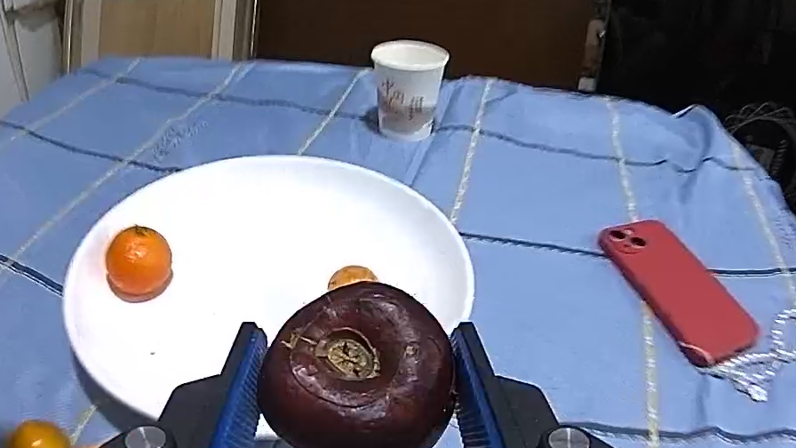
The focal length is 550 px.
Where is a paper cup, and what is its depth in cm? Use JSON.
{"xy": [408, 68], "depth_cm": 48.6}
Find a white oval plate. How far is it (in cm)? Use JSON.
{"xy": [259, 232], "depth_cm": 40.0}
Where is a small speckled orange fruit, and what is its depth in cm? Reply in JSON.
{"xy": [136, 257], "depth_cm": 32.3}
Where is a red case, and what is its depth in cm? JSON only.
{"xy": [709, 324], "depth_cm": 31.9}
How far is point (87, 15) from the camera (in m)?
1.41
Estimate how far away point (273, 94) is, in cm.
61.7
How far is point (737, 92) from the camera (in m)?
1.05
